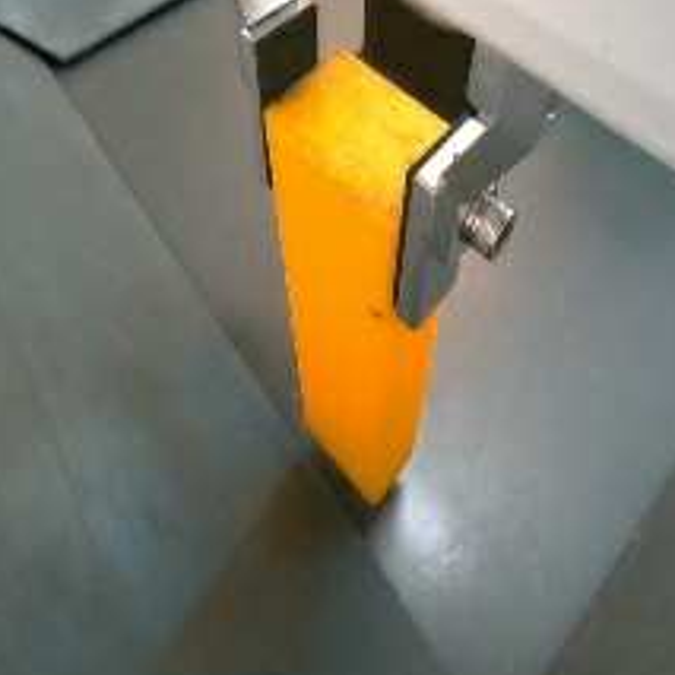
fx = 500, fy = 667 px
- measured distance the surface at (473, 648) to the surface at (549, 413): 108 mm
- the surface at (7, 14) behind the surface at (603, 451) (depth): 137 mm
- closer: the surface at (473, 648) or the surface at (549, 413): the surface at (473, 648)
- distance camera to the surface at (505, 289): 323 mm
